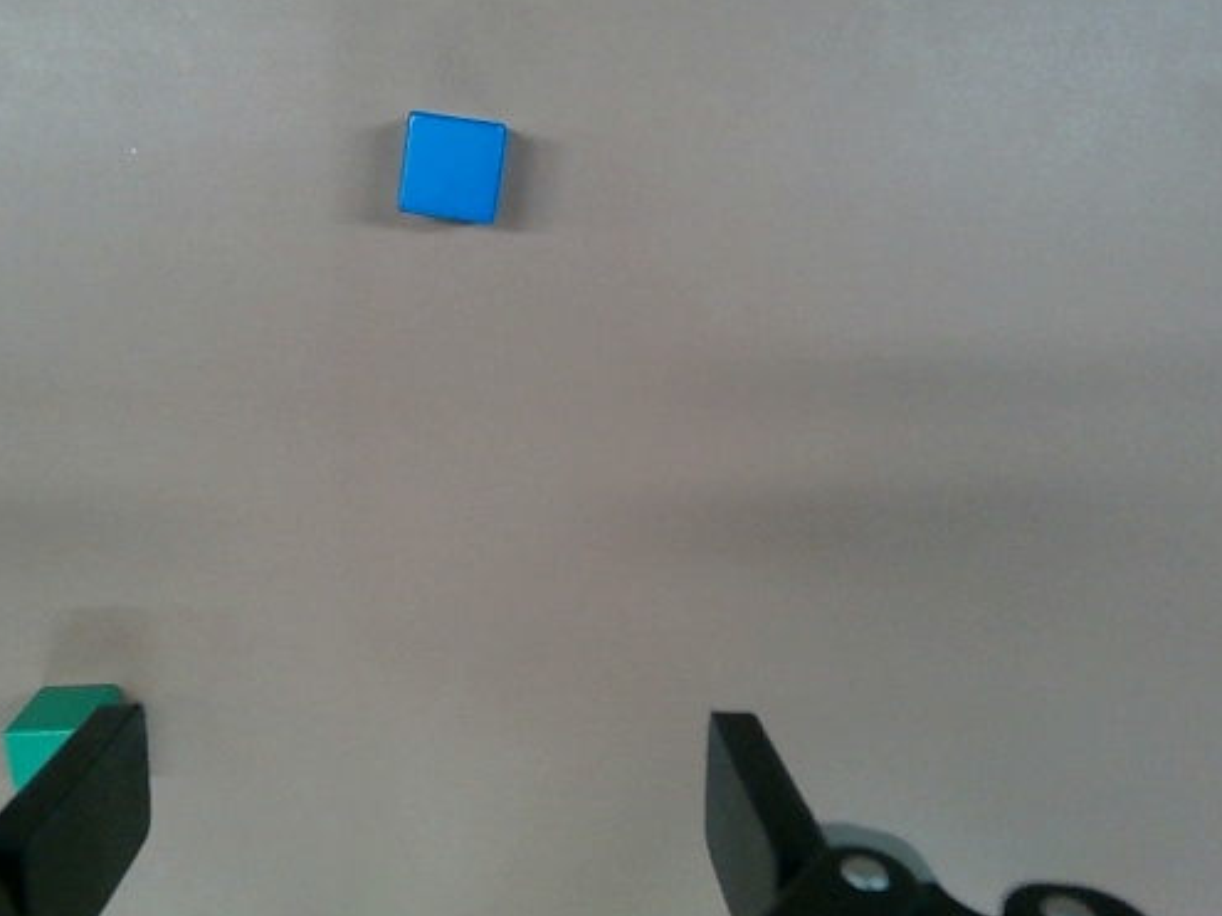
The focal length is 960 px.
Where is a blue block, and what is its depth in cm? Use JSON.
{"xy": [453, 161], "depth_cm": 47.8}
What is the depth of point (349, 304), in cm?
54.3
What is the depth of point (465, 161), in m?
0.478
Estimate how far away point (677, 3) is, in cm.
50.5
